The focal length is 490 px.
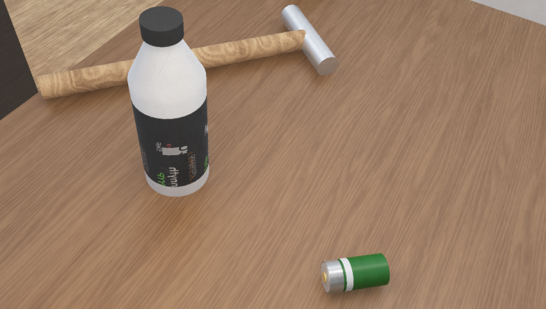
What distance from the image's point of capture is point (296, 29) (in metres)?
0.595

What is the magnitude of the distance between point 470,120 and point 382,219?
18.3 cm

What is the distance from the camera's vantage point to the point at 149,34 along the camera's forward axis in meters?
0.330

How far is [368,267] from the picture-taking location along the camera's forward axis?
15.20 inches

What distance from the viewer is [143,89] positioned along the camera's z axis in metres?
0.355

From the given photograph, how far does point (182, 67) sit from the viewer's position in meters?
0.352

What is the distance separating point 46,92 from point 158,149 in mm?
179

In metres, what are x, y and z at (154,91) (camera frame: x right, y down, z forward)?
(-0.086, -0.046, 0.353)

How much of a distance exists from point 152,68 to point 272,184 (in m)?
0.171

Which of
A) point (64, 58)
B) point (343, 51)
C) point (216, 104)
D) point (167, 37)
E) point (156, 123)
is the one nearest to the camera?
point (167, 37)

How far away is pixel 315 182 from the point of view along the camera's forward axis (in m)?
0.470

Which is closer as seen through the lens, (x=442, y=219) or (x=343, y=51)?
(x=442, y=219)

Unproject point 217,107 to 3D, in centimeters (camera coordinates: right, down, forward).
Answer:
(-6.0, -5.1, 52.6)

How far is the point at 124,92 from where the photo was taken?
0.529 meters

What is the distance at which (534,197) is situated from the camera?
1.574 feet

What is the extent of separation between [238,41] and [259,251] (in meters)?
0.261

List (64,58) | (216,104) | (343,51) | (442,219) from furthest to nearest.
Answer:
(64,58) → (343,51) → (216,104) → (442,219)

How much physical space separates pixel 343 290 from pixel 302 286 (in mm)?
34

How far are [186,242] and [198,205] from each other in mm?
40

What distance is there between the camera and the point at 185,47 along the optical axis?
355mm

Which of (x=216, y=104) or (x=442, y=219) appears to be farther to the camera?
(x=216, y=104)

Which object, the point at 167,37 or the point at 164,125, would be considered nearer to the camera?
the point at 167,37

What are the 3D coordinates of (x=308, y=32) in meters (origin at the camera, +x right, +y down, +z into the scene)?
(0.043, -0.146, 0.584)
